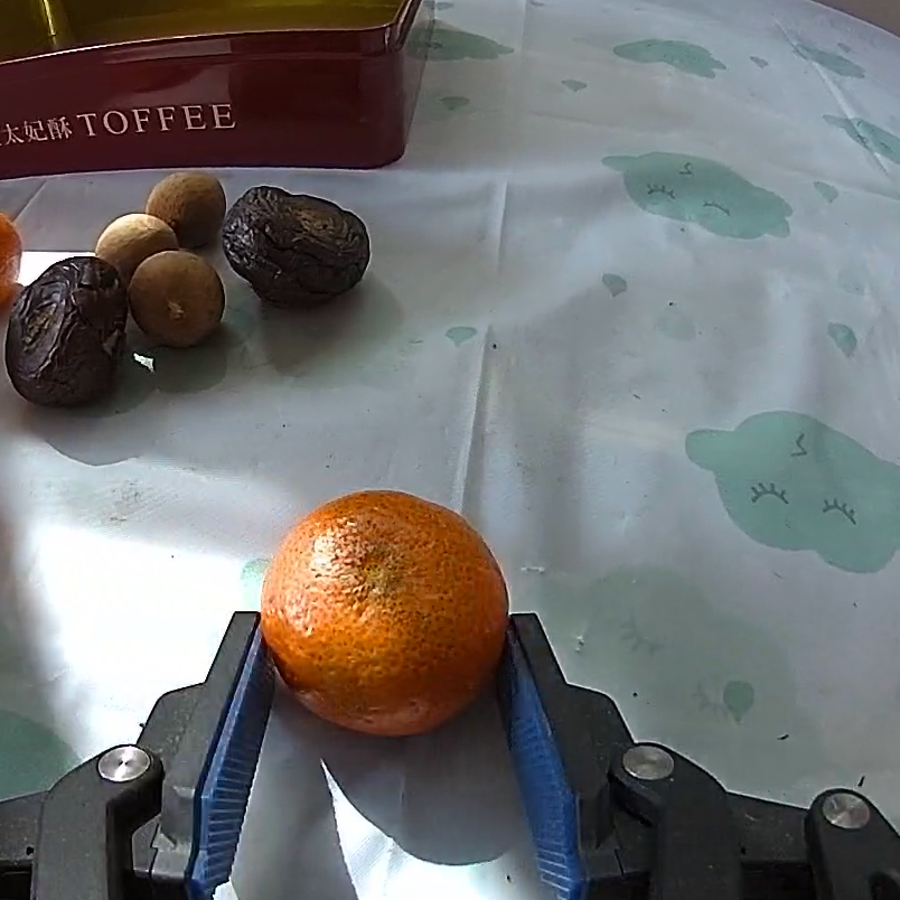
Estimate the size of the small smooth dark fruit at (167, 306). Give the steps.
True size ≈ 2.3 cm
Endpoints: (143, 331), (209, 265)
Size in pixels = √((209 - 143)² + (331 - 265)²) = 93 px
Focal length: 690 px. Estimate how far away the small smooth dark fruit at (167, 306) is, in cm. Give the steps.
Depth = focal length · true size / size in pixels = 690 · 2.3 / 93 = 17.1 cm
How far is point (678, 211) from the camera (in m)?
0.21
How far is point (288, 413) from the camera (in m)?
0.16
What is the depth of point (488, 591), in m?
0.11
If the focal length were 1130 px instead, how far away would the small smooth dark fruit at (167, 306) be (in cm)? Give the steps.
Depth = focal length · true size / size in pixels = 1130 · 2.3 / 93 = 27.9 cm
